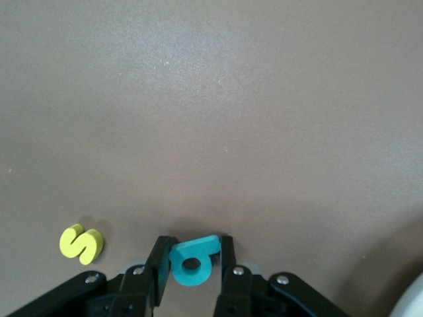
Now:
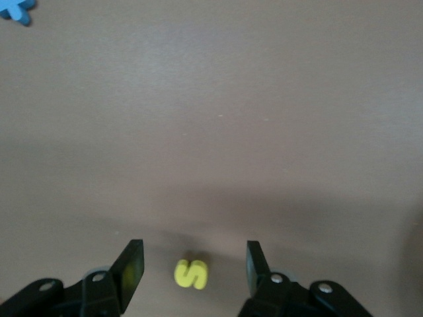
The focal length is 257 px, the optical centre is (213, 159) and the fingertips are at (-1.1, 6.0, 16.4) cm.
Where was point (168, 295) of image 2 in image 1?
[48, 263]
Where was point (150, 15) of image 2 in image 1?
out of view
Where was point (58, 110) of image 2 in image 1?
out of view
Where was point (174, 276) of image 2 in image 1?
[59, 242]
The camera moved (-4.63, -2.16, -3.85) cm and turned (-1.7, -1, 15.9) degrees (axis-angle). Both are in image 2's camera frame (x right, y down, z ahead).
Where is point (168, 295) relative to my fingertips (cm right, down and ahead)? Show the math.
In image 1: (48, 263)
Lens distortion: small
Corrected for the turn = (48, 263) rotated by (1.7, 1, -15.9) degrees = (89, 293)
Shift in x = 89 − 168 = -79 px
Pixels from centre = 89 − 213 = -124 px
Depth = (focal length × move right − pixels from centre × move ahead) ÷ shift = (257 × (-4.63) − (-124) × (-3.85)) ÷ (-79) = (-1189.91 − 477.4) ÷ (-79) = -1667.31 ÷ (-79) = 21.1 cm
Right of the camera = (x − centre x) × depth ÷ focal length = (168 − 213) × 21.1 ÷ 257 = -3.7 cm
Down from the camera = (y − centre y) × depth ÷ focal length = (295 − 159) × 21.1 ÷ 257 = 11.2 cm
From the fingertips = (right, down, depth) − fingertips = (-3.7, 11.2, 21.1) − (-1.1, 6.0, 16.4) = (-2.6, 5.2, 4.7) cm
Between the fingers? no
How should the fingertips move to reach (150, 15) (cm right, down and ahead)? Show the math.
In image 1: out of view, so can't triangulate
Depth by eye ≈ 18.9 cm
Right of the camera = (x − centre x) × depth ÷ focal length = (150 − 213) × 18.9 ÷ 257 = -4.6 cm
Down from the camera = (y − centre y) × depth ÷ focal length = (15 − 159) × 18.9 ÷ 257 = -10.6 cm
From the fingertips = (right, down, depth) − fingertips = (-4.6, -10.6, 18.9) − (-1.1, 6.0, 16.4) = (-3.5, -16.6, 2.5) cm
Between the fingers? no
